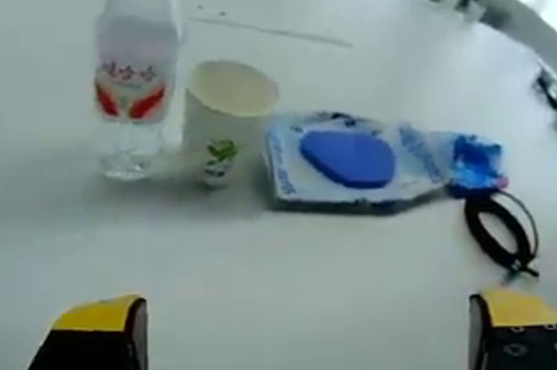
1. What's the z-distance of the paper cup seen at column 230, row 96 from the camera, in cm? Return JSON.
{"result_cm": 27.8}
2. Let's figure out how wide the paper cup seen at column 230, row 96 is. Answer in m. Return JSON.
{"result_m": 0.056}
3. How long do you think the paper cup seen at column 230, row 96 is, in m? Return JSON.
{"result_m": 0.094}
